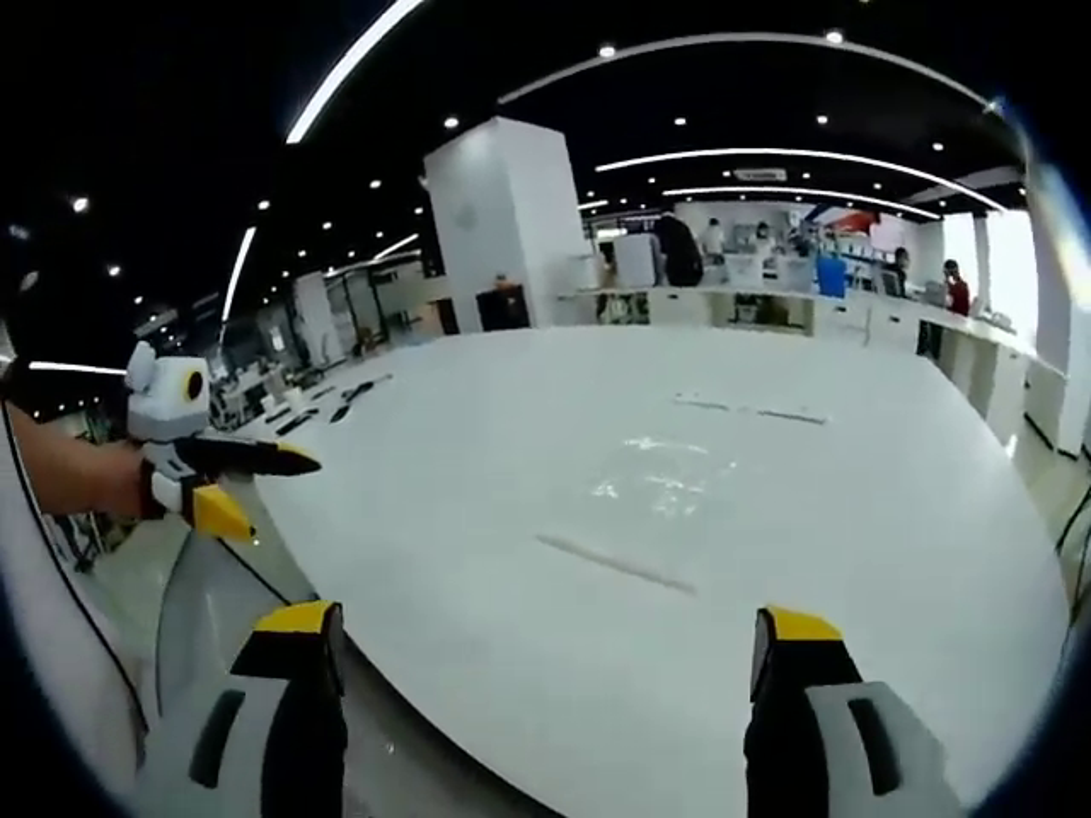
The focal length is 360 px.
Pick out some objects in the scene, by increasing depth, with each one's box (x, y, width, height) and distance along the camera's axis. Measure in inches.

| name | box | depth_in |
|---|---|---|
| blue container | [817, 256, 30, 42] | 63.1 |
| white pillar | [424, 118, 168, 214] | 96.8 |
| white pillar | [293, 273, 53, 95] | 193.6 |

